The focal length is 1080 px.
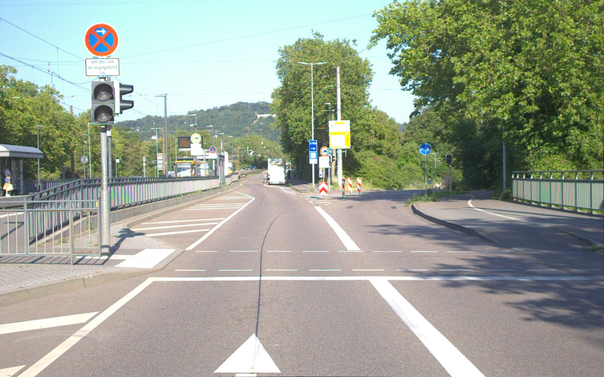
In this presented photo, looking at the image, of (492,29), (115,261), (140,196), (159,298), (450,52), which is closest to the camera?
(159,298)

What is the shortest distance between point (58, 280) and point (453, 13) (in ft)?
125

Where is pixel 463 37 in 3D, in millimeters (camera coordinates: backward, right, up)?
(-47911, 7264, 6523)

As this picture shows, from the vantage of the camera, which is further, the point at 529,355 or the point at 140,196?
the point at 140,196

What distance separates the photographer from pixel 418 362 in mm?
8805

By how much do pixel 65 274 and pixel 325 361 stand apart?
703 centimetres

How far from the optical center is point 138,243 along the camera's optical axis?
21.9 meters

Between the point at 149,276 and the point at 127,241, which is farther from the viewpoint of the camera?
the point at 127,241

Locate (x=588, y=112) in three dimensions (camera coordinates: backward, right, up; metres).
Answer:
(-45.54, 12.18, 3.05)

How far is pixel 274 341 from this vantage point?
389 inches

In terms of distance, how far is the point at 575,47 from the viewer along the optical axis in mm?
41698

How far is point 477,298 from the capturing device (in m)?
13.3

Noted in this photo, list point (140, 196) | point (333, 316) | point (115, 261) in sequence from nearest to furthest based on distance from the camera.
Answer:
1. point (333, 316)
2. point (115, 261)
3. point (140, 196)

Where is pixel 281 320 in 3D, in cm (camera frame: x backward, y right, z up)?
(-1113, -19, -140)

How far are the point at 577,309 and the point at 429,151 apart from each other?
43183mm

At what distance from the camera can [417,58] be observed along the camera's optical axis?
47.1 meters

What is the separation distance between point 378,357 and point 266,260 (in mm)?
9962

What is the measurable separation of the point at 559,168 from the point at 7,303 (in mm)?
36549

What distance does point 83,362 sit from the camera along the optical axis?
8733mm

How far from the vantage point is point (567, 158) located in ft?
149

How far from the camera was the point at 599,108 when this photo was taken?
146 ft

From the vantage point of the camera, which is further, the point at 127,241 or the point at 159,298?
the point at 127,241

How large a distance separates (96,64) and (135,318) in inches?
325
